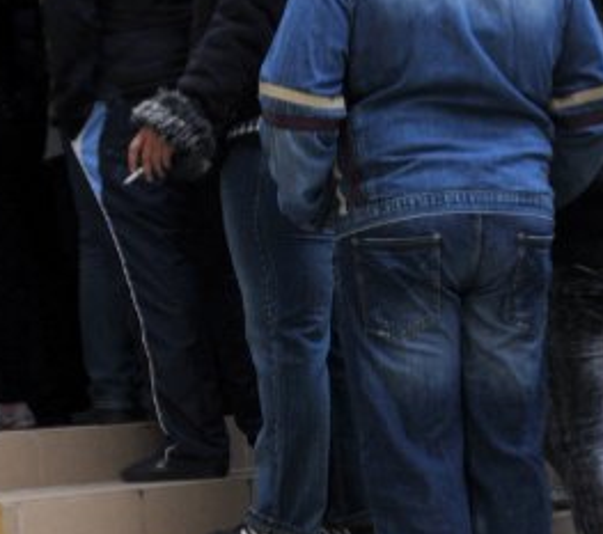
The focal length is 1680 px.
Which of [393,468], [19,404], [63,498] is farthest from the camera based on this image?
[19,404]

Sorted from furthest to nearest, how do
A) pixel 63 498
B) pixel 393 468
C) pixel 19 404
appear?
pixel 19 404 → pixel 63 498 → pixel 393 468

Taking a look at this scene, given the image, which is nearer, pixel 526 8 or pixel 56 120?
pixel 526 8

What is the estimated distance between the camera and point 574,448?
500 centimetres

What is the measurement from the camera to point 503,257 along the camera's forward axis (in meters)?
4.40

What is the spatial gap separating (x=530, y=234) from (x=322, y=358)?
0.86m

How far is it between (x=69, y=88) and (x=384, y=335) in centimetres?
164

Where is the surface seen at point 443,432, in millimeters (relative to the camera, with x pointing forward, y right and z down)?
(4393, 373, 433)

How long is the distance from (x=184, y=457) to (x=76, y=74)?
1.30 m

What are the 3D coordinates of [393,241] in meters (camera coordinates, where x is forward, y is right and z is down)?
(4.36, 0.24, -0.07)

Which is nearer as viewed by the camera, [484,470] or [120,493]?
[484,470]

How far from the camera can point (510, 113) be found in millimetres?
4487

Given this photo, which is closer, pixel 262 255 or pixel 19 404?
pixel 262 255

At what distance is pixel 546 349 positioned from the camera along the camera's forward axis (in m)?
5.04

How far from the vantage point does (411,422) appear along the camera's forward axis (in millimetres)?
4375

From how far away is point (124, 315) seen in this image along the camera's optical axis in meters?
5.95

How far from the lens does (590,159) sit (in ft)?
15.4

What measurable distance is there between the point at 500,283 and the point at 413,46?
2.16ft

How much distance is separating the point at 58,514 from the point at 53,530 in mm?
51

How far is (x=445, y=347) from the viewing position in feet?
14.4

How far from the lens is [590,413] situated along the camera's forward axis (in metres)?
4.98

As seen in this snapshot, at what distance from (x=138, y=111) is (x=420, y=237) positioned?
3.48ft

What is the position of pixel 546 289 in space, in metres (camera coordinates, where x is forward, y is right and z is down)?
(4.54, 0.66, 0.06)
